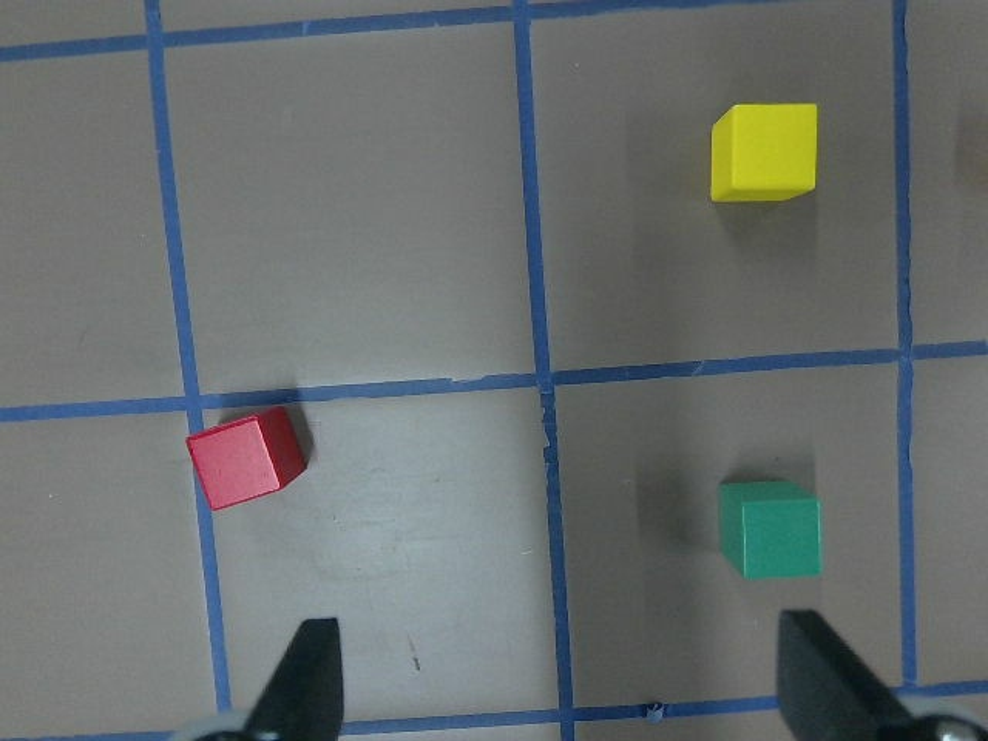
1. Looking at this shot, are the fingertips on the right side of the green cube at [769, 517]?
no
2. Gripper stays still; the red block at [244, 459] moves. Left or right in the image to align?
right
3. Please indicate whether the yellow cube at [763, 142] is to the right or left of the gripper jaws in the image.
right
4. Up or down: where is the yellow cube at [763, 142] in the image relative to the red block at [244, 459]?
up
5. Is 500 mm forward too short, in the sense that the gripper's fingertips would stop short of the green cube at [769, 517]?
no
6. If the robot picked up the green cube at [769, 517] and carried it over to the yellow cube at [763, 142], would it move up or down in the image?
up
